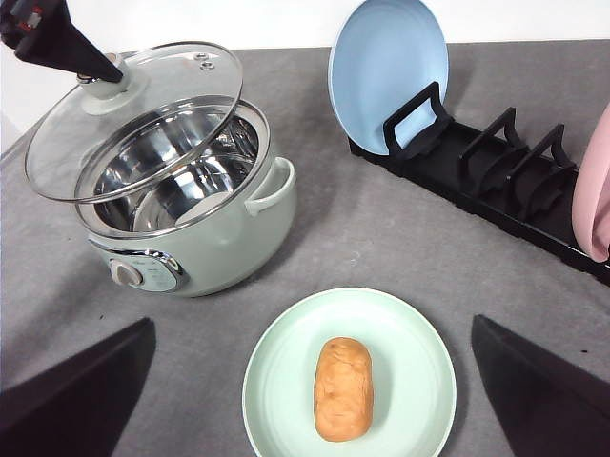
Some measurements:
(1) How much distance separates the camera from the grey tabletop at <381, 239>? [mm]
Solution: 530 mm
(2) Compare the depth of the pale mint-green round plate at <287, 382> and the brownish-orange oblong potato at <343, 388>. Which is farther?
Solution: The pale mint-green round plate
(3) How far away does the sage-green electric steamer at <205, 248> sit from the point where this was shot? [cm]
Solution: 45.3 cm
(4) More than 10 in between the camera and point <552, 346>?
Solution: Yes
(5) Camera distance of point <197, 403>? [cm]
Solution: 45.1 cm
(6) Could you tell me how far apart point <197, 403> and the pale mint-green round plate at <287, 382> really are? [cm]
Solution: 9.9 cm
